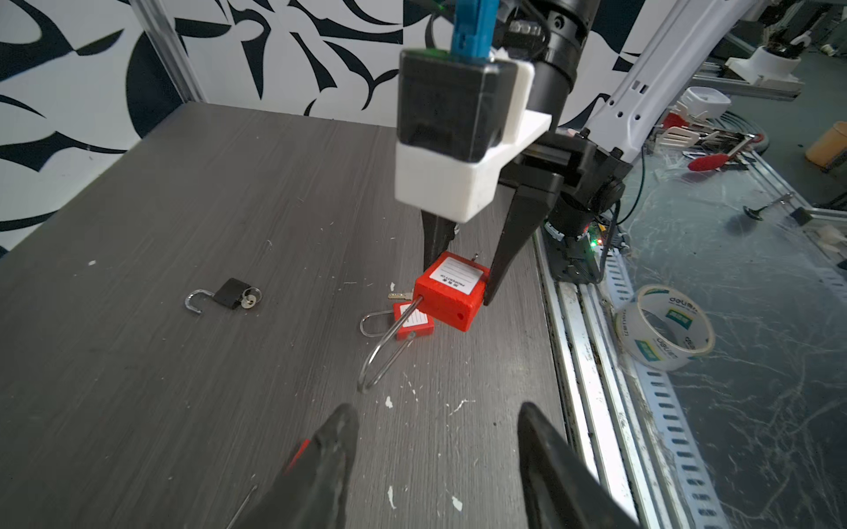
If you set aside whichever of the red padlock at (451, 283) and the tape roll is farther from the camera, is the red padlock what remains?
Yes.
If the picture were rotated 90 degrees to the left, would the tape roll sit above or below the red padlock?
Above.
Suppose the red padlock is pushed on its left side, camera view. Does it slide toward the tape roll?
Yes.
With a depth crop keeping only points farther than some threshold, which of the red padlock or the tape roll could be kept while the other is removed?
The tape roll.
